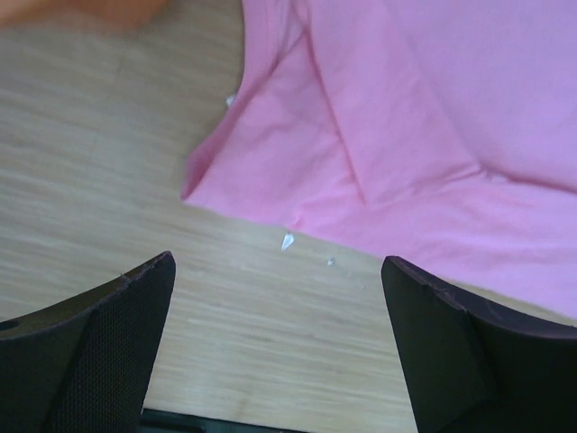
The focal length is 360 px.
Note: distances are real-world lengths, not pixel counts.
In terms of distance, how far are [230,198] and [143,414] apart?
257mm

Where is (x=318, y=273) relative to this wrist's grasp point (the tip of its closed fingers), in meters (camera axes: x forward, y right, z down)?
(0.189, 0.031, 0.034)

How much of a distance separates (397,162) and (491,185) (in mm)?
98

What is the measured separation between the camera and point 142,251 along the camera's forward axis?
31.1 centimetres

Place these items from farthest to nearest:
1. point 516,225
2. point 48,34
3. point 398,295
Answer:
point 516,225 > point 48,34 > point 398,295

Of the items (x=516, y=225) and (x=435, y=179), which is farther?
(x=516, y=225)

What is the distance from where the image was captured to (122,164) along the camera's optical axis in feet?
0.932

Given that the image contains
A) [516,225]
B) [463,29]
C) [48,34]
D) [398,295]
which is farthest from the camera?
[516,225]

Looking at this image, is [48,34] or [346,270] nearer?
[48,34]

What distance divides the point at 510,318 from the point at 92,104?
295 millimetres

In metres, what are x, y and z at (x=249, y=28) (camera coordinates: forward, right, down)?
(0.261, -0.030, -0.141)

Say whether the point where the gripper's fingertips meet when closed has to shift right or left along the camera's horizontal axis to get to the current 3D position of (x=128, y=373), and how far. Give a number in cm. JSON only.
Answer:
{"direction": "left", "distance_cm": 4.4}

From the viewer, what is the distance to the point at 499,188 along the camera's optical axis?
1.077 ft

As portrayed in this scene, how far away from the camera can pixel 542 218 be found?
0.345 meters

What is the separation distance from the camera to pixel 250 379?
372 millimetres

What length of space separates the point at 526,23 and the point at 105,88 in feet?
1.100

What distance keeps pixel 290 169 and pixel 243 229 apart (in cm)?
6.8

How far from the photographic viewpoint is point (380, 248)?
1.096 feet

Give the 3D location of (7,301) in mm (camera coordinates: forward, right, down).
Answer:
(312, -252, 74)

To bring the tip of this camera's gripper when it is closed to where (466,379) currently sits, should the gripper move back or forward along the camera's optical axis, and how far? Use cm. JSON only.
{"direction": "back", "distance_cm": 6.6}

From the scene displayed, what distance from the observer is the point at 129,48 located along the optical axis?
257 millimetres

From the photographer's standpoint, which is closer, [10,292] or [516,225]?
[10,292]

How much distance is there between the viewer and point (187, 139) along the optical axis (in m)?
0.283

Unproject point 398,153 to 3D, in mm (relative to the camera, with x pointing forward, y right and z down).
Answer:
(306, 95, -56)

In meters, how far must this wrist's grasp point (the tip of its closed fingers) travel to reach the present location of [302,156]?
0.165

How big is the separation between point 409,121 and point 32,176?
31.0cm

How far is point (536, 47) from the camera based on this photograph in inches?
11.35
